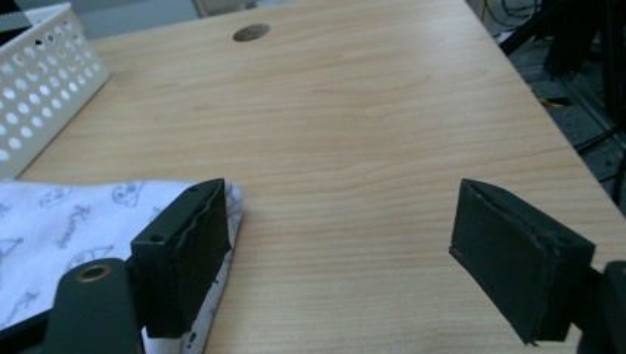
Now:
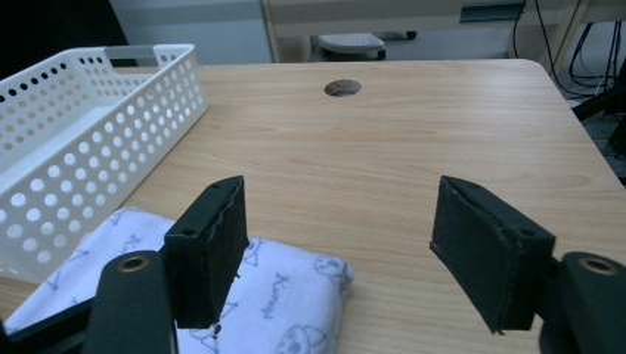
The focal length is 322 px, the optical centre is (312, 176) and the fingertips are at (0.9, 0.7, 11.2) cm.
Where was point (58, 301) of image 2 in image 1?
out of view
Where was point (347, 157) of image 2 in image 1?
[253, 94]
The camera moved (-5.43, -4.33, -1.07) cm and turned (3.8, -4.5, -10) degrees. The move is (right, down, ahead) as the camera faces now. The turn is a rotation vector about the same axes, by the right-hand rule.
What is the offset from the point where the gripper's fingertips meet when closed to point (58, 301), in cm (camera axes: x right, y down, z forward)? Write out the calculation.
In image 1: out of view, so can't triangulate
Estimated depth ≈ 19.5 cm
Right of the camera ≈ -15.6 cm
Down from the camera ≈ 7.7 cm
Offset = (right, down, depth) - fingertips = (-15.6, 7.7, 19.5) - (0.9, 0.7, 11.2) = (-16.5, 7.0, 8.3) cm
Between the fingers? no
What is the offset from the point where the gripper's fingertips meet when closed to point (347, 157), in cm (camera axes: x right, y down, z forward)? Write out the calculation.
In image 1: (253, 94)
Lens distortion: small
Corrected for the turn = (253, 94) rotated by (-3.8, 4.5, 10) degrees = (292, 110)
Disparity in x = 292 - 347 = -55 px
Pixels from centre = 292 - 312 = -20 px
Depth = (focal length × move right - pixels from centre × move ahead) / disparity = (322 × (-5.43) - (-20) × (-1.07)) / (-55) = (-1748.46 - 21.4) / (-55) = -1769.86 / (-55) = 32.2 cm
Right of the camera = (x - centre x) × depth / focal length = (347 - 312) × 32.2 / 322 = 3.5 cm
Down from the camera = (y - centre y) × depth / focal length = (157 - 176) × 32.2 / 322 = -1.9 cm
Offset = (right, down, depth) - fingertips = (3.5, -1.9, 32.2) - (0.9, 0.7, 11.2) = (2.6, -2.6, 21.0) cm
Between the fingers? no
